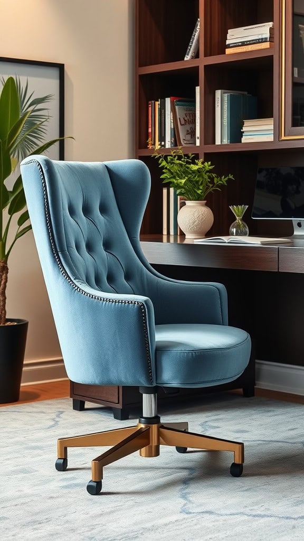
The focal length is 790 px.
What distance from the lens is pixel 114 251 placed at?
108 inches

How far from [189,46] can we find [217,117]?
0.41 metres

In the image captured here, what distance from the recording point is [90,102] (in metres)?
4.06

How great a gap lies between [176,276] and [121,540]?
1822mm

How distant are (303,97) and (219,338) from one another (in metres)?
1.43

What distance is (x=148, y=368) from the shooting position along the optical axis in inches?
87.6

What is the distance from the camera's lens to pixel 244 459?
97.2 inches

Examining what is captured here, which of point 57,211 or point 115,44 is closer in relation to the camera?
point 57,211

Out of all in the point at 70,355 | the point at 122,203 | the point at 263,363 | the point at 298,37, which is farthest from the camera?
the point at 263,363

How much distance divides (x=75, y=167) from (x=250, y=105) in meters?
1.47

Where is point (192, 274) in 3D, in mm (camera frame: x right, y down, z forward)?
(187, 18, 3660)

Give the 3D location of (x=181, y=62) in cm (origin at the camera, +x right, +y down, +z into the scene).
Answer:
(15, -103, 392)

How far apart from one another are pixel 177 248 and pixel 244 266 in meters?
0.35

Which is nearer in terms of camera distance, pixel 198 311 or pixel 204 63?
pixel 198 311

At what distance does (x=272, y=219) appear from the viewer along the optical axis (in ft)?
12.1

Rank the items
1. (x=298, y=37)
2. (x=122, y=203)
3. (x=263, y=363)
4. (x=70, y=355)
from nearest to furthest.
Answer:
(x=70, y=355) → (x=122, y=203) → (x=298, y=37) → (x=263, y=363)

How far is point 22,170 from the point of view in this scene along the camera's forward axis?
2.43 m

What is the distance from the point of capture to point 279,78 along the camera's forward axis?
135 inches

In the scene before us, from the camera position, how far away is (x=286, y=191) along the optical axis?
347cm

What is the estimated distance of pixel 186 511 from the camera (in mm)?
2109

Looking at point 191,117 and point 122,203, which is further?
point 191,117

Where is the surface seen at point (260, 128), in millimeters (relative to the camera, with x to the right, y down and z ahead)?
(497, -646, 3604)

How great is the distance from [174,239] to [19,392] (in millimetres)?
976
